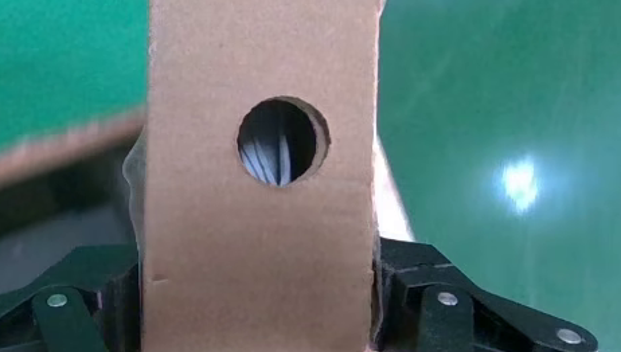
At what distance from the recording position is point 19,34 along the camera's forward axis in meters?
0.546

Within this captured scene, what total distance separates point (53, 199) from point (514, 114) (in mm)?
528

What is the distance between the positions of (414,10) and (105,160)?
37.6 centimetres

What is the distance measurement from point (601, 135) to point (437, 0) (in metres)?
0.269

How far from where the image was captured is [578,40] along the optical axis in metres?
0.756

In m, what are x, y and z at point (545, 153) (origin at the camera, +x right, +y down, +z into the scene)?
(0.273, -0.025, 0.743)

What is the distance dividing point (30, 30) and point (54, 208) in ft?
0.587

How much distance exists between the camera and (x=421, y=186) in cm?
68.6

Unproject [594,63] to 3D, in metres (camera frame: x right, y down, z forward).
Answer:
(0.336, -0.133, 0.765)

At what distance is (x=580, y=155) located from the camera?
76.0cm

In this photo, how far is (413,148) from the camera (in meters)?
0.682

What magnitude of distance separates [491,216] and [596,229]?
0.150 meters

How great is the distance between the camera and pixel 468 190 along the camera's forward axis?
2.323ft

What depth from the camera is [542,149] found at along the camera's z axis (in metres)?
0.741

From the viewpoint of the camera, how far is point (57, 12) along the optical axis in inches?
22.04

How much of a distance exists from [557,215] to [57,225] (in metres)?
0.580

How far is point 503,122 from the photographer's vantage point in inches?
28.42

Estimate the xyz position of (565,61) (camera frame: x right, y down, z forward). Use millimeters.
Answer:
(297, -135, 750)
